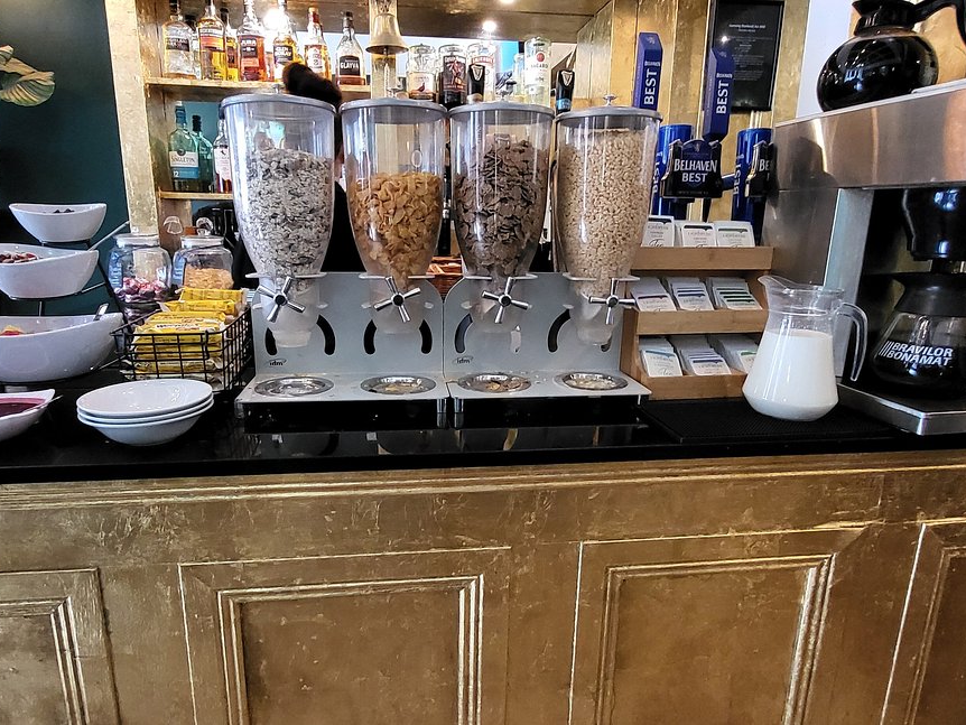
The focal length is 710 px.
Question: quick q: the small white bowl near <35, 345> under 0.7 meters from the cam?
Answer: no

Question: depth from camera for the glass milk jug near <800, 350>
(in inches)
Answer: It's roughly 36.2 inches from the lens.

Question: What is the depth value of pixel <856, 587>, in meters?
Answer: Its depth is about 0.950 meters.

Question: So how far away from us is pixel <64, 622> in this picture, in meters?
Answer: 0.822 meters, roughly.

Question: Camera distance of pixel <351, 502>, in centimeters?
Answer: About 83.7 centimeters from the camera.

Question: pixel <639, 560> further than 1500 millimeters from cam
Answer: no

